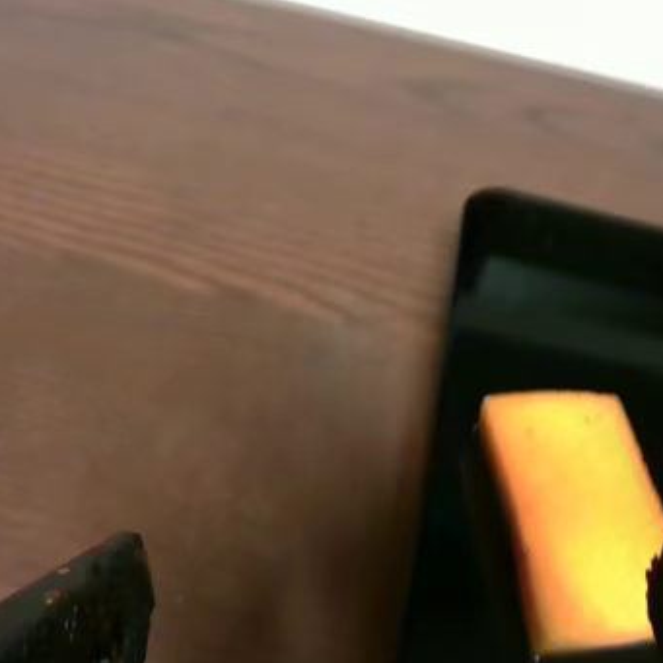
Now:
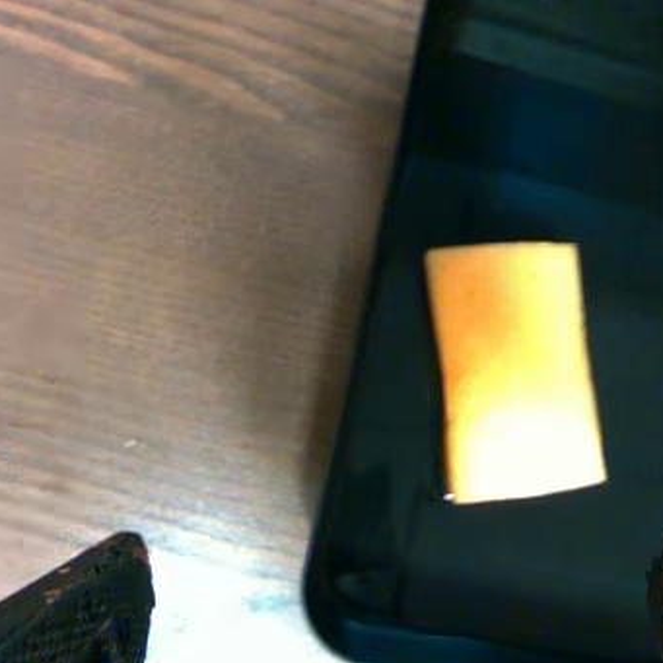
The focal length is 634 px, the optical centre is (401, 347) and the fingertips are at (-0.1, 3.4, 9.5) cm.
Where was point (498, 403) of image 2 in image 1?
[572, 534]
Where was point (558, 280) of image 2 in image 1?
[610, 421]
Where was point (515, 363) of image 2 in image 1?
[583, 496]
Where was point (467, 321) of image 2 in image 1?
[530, 457]
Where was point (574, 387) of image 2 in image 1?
[647, 519]
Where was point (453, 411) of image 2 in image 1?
[528, 542]
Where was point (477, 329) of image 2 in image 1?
[540, 464]
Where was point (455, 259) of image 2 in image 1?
[512, 403]
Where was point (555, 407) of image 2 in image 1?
[629, 538]
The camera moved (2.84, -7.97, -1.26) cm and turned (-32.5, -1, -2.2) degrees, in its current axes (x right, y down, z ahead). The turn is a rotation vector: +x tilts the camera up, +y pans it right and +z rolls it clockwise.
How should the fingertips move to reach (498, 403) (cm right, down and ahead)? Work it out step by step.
In image 1: (572, 534)
Lens distortion: small
Without the rotation = (572, 534) rotated by (32.5, 1, 2.2) degrees = (583, 171)
Disparity in y = 171 - 403 = -232 px
Pixels from centre = 171 - 347 = -176 px
Depth = (focal length * move down - pixels from centre * move ahead) / disparity = (634 * (-7.97) - (-176) * (-1.26)) / (-232) = (-5052.98 - 221.76) / (-232) = -5274.74 / (-232) = 22.7 cm
Right of the camera = (x - centre x) * depth / focal length = (498 - 401) * 22.7 / 634 = 3.5 cm
Down from the camera = (y - centre y) * depth / focal length = (403 - 347) * 22.7 / 634 = 2.0 cm
Offset = (right, down, depth) - fingertips = (3.5, 2.0, 22.7) - (-0.1, 3.4, 9.5) = (3.6, -1.4, 13.2) cm
Would closing now pinch that exact spot? no
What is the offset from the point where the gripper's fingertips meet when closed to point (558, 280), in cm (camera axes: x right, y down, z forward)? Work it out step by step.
In image 1: (610, 421)
Lens distortion: small
Without the rotation = (610, 421) rotated by (32.5, 1, 2.2) degrees = (648, 49)
Disparity in y = 49 - 280 = -231 px
Pixels from centre = 49 - 347 = -298 px
Depth = (focal length * move down - pixels from centre * move ahead) / disparity = (634 * (-7.97) - (-298) * (-1.26)) / (-231) = (-5052.98 - 375.48) / (-231) = -5428.46 / (-231) = 23.5 cm
Right of the camera = (x - centre x) * depth / focal length = (558 - 401) * 23.5 / 634 = 5.8 cm
Down from the camera = (y - centre y) * depth / focal length = (280 - 347) * 23.5 / 634 = -2.5 cm
Offset = (right, down, depth) - fingertips = (5.8, -2.5, 23.5) - (-0.1, 3.4, 9.5) = (5.9, -5.9, 14.0) cm
Would closing now pinch that exact spot? no
